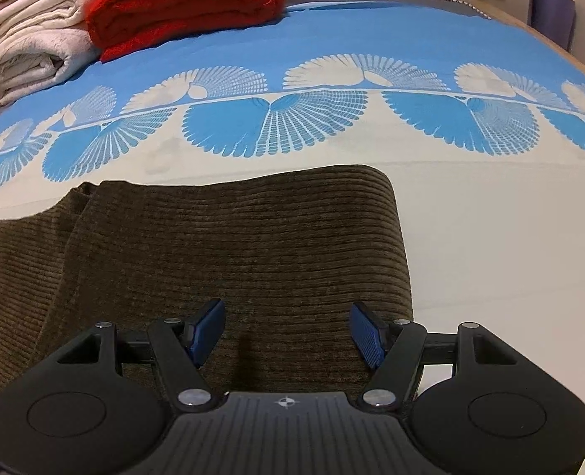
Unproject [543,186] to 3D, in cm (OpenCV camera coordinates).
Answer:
(31.4, -6.2, 29.4)

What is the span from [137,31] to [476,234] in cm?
98.4

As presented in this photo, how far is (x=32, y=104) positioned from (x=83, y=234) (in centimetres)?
89.7

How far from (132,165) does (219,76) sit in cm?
26.6

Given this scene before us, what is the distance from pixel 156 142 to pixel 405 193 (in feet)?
1.142

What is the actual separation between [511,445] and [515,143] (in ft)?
1.461

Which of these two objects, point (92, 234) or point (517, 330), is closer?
point (517, 330)

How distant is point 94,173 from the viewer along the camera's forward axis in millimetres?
393

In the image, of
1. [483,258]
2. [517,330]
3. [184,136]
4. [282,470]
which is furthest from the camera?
[184,136]

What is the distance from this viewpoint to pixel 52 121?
0.548 metres

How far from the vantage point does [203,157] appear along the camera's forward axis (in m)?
0.377

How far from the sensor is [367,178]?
0.250 meters

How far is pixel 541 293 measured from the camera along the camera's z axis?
219mm

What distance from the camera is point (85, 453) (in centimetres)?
3.5

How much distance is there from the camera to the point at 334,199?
0.240 metres

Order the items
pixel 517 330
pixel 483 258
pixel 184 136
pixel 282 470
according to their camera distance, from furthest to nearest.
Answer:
pixel 184 136 → pixel 483 258 → pixel 517 330 → pixel 282 470

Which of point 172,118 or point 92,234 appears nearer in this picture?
point 92,234

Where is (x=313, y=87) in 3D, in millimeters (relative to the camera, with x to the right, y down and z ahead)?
(34, -239, 460)

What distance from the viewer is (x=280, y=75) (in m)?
0.505

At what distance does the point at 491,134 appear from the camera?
357 millimetres

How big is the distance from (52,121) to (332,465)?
0.839 metres

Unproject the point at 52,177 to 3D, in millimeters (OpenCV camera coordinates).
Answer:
(-403, -100, 407)
